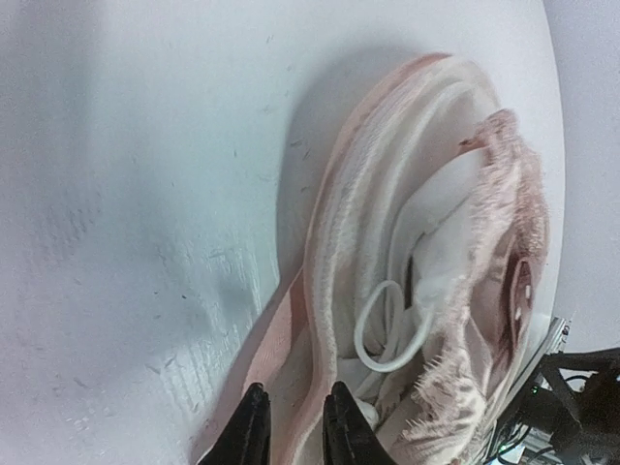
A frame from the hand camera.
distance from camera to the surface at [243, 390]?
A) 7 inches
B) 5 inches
B)
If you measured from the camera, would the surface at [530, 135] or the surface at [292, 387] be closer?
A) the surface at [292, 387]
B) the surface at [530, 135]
A)
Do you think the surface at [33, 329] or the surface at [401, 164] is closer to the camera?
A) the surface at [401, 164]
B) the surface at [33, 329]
B)
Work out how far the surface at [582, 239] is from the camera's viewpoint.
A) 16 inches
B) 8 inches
A)
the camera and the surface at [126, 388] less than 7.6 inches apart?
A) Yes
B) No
A)
